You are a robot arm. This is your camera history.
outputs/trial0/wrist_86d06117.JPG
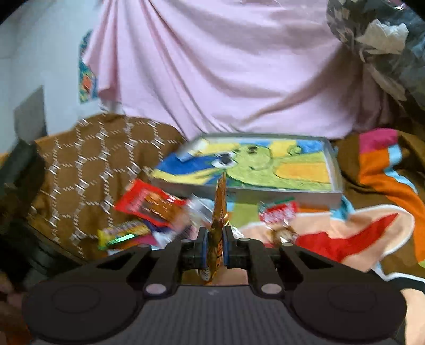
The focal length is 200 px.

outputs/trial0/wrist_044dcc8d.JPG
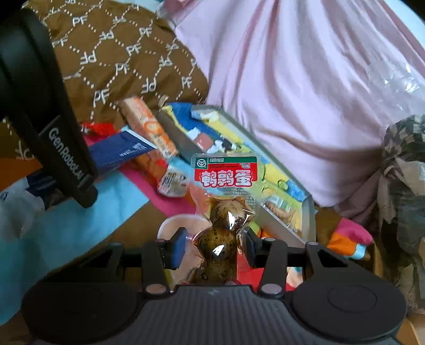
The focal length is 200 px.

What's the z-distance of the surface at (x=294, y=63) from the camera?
45.1 cm
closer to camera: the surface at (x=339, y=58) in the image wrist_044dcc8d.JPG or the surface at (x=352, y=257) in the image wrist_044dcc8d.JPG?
The surface at (x=352, y=257) in the image wrist_044dcc8d.JPG
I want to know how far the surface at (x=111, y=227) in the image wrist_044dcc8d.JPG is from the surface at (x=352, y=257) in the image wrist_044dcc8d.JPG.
42.3 cm
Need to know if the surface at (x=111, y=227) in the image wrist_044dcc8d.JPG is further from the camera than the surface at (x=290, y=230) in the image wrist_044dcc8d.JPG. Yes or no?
No
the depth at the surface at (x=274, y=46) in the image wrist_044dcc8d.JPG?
44.6 cm
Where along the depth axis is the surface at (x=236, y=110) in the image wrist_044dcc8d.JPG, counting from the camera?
50.1 cm
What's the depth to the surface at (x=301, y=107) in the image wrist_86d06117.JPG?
46.4 cm
